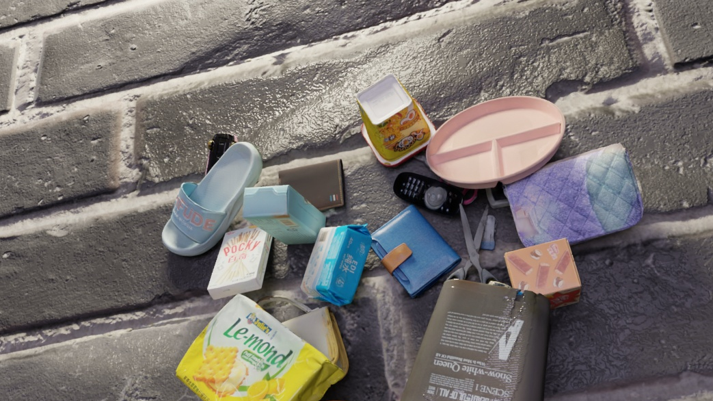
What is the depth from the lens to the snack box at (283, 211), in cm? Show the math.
Edge pixels: (245, 188), (317, 235)
Actual size across the view ≈ 14.1 cm
Size in pixels = √((317 - 245)² + (235 - 188)²) = 86 px
Focal length ≈ 630 px
Depth = focal length · actual size / size in pixels = 630 · 14.1 / 86 = 103.3 cm
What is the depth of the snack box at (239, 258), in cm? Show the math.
Edge pixels: (247, 226), (232, 295)
Actual size across the view ≈ 11.9 cm
Size in pixels = √((247 - 232)² + (295 - 226)²) = 71 px
Depth = focal length · actual size / size in pixels = 630 · 11.9 / 71 = 105.6 cm
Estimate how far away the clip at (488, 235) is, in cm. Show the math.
Edge pixels: (494, 216), (486, 250)
Actual size across the view ≈ 5.7 cm
Size in pixels = √((494 - 486)² + (250 - 216)²) = 35 px
Depth = focal length · actual size / size in pixels = 630 · 5.7 / 35 = 102.6 cm
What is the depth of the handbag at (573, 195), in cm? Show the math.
Edge pixels: (514, 220), (638, 182)
Actual size across the view ≈ 20.2 cm
Size in pixels = √((638 - 514)² + (220 - 182)²) = 130 px
Depth = focal length · actual size / size in pixels = 630 · 20.2 / 130 = 97.9 cm
